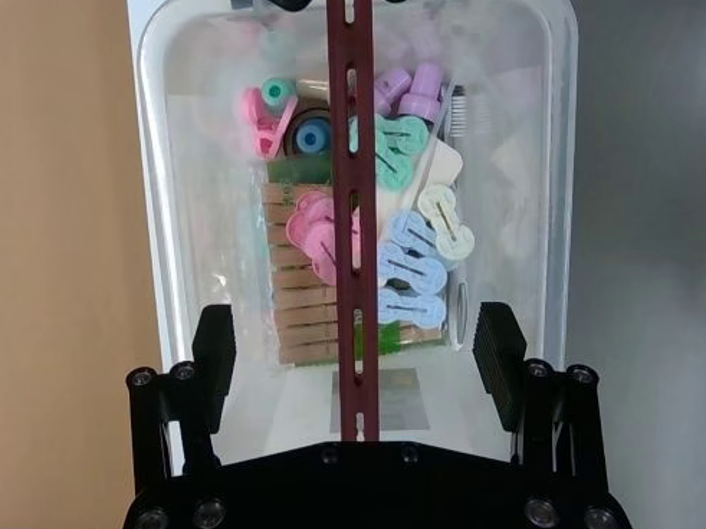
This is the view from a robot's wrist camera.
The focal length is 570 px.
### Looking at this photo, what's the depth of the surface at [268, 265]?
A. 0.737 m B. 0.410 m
B

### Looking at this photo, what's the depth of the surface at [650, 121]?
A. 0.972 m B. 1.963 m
A

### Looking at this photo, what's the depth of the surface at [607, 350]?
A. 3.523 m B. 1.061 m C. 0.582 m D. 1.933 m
B

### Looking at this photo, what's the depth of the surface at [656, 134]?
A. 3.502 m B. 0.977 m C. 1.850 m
B

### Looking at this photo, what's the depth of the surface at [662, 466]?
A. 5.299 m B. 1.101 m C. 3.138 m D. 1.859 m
B

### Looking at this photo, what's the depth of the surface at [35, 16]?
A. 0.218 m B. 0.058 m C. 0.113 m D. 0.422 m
D

